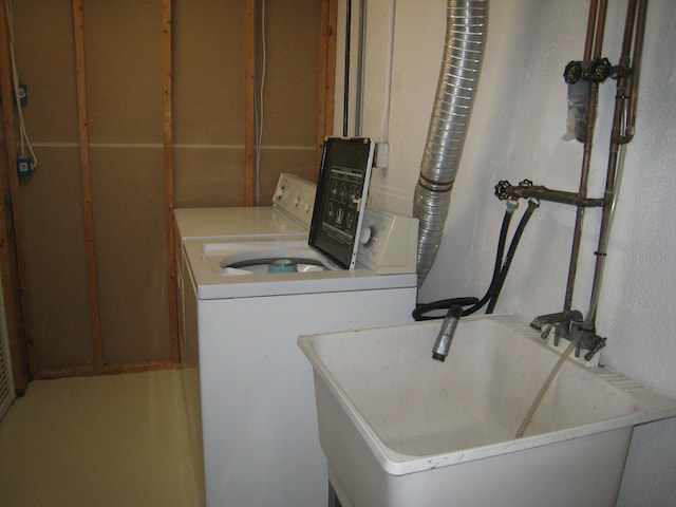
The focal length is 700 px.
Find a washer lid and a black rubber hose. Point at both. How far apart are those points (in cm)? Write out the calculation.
Washer lid: at (341, 198), depth ≈ 232.2 cm
Black rubber hose: at (471, 299), depth ≈ 205.0 cm
Difference in the image plane ≈ 49.4 cm
Depth difference = 232.2 − 205.0 = 27.2 cm
Total distance = √(difference in the image plane² + depth difference²) = √(49.4² + 27.2²) = 56.4 cm
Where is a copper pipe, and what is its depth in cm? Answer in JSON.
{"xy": [552, 195], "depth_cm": 173.0}
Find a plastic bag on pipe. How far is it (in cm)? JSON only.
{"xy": [577, 110], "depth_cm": 168.9}
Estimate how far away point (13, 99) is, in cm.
313.1
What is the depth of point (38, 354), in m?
3.444
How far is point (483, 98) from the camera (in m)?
2.137
